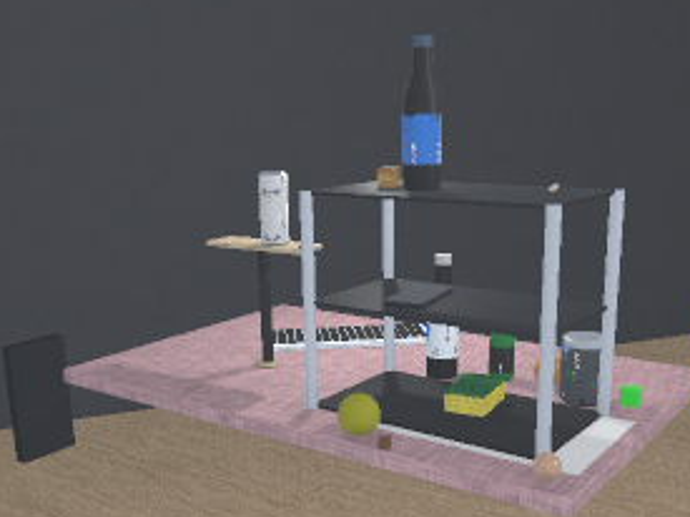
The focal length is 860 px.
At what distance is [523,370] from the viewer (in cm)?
165.1

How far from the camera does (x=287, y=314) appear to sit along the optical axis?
2136 mm

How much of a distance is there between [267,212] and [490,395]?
0.54m

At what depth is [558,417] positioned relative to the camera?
1.37 m

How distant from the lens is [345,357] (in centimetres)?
175.9

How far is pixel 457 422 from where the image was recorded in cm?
135.9

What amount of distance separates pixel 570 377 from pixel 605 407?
0.271 ft

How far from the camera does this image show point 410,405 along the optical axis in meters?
1.45

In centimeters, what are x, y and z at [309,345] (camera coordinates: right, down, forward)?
(-5.7, 14.6, 143.6)

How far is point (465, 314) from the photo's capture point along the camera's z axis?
1.32m

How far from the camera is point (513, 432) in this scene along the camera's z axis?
1.31 metres

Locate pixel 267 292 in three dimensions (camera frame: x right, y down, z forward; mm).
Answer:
(-149, 68, 1683)

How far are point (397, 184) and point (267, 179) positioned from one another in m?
0.28

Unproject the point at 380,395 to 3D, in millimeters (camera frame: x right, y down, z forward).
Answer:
(63, 241, 1500)

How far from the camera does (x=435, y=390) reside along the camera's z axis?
1521mm
